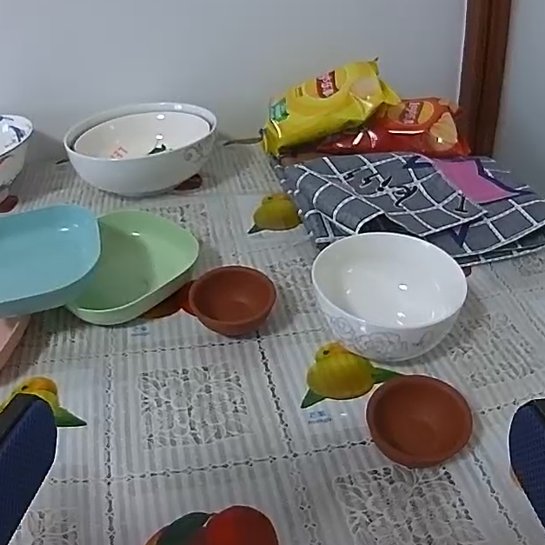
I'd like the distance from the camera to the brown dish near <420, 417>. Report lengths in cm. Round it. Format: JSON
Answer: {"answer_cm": 35}
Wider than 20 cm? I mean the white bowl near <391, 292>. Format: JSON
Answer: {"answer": false}
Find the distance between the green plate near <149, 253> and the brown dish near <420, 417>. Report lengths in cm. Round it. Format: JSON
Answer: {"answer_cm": 31}
